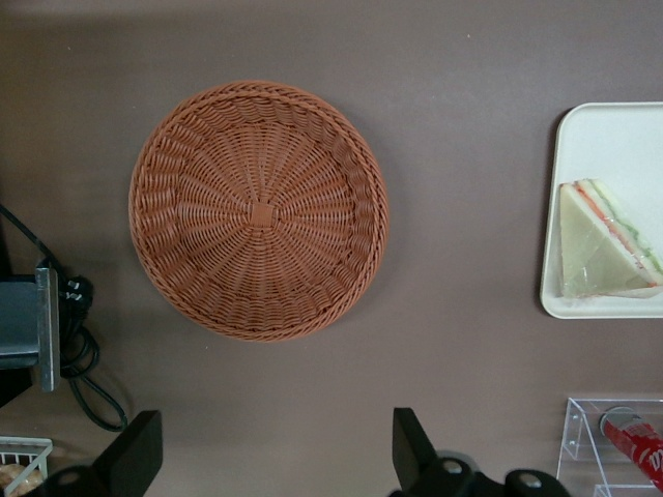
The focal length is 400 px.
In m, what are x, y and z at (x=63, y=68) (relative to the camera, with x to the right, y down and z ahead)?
(-0.319, -0.218, 0.471)

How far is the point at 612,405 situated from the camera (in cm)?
55.6

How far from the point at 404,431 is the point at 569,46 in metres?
0.508

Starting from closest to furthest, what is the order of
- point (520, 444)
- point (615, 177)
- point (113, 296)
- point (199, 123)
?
point (199, 123) → point (615, 177) → point (113, 296) → point (520, 444)

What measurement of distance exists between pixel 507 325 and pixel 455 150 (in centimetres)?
24.1

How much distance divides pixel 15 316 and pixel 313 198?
38.1 cm

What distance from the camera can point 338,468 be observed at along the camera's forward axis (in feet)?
1.913

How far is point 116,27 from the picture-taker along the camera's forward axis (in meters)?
0.461

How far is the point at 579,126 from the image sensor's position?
1.562 ft

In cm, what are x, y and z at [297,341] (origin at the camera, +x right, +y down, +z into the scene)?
(-4.9, 11.8, 54.1)

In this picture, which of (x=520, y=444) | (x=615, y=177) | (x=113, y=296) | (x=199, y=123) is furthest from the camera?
(x=520, y=444)

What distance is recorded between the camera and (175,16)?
0.457 metres

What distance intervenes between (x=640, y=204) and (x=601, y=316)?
14.9 centimetres

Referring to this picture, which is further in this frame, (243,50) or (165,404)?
(165,404)

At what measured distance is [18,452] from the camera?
1.871 ft

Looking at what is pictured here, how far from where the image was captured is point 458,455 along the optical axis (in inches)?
22.67

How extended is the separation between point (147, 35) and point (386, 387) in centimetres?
53.3

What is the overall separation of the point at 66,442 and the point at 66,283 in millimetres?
257

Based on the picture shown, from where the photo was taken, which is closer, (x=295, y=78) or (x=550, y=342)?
(x=295, y=78)

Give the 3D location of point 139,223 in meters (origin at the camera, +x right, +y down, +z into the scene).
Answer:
(-0.221, -0.035, 0.453)

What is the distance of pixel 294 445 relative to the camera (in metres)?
0.576

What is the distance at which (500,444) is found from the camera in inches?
22.48

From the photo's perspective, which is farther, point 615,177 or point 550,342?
point 550,342
